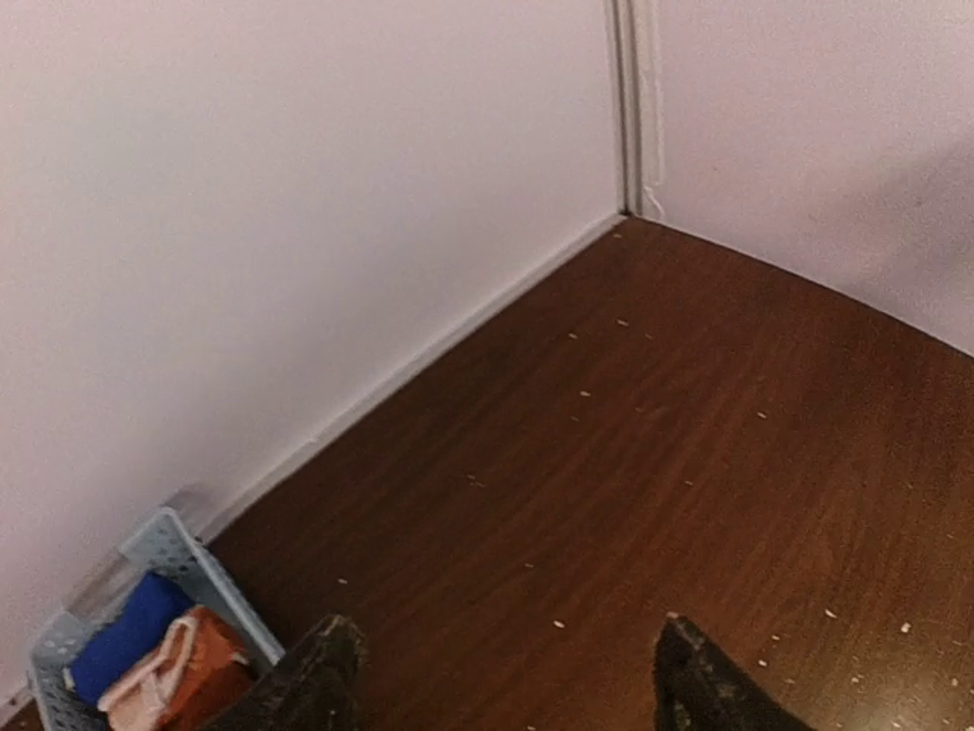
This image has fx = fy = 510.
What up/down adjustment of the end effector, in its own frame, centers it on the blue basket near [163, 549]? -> Down by 19.4 cm
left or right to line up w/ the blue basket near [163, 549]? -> Left
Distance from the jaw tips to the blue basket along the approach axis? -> 20.4 cm
